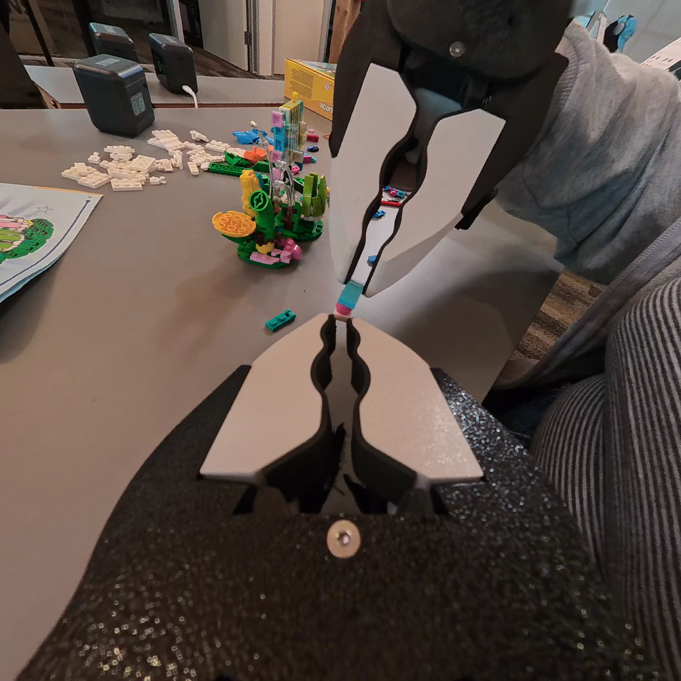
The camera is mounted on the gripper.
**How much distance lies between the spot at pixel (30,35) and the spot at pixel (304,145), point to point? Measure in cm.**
My estimate is 372.1 centimetres.

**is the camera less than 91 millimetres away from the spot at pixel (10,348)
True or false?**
False.

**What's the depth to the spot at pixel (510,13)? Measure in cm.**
Roughly 11.3 centimetres from the viewpoint.

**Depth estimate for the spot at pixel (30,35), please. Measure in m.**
It's roughly 2.290 metres from the lens.

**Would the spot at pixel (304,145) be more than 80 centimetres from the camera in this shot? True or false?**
False.

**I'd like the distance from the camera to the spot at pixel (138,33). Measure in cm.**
Estimated at 330.1 centimetres.

